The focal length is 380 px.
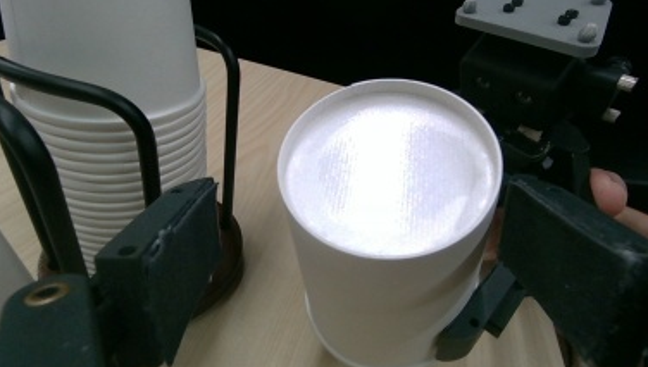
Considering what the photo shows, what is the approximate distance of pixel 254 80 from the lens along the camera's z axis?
0.452 meters

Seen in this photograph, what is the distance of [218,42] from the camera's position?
0.179 meters

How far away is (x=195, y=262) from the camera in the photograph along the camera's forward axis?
0.273 feet

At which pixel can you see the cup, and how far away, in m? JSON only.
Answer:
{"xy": [390, 209], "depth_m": 0.091}

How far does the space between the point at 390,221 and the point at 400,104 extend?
0.126 ft

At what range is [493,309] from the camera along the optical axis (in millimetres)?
129

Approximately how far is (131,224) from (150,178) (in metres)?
0.071

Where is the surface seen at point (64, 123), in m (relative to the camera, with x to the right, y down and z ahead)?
(-0.094, -0.022, 0.134)

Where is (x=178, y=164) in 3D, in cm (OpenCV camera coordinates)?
(-6.5, -0.8, 16.7)

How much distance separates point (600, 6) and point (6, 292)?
0.233 m

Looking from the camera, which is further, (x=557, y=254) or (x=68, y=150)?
(x=68, y=150)

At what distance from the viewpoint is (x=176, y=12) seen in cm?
13.9

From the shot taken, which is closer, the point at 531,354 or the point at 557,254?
the point at 557,254

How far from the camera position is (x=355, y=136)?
0.342ft

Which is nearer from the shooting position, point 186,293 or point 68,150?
point 186,293

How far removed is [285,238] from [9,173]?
201mm

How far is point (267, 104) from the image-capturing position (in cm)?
40.9

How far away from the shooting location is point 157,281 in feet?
0.219
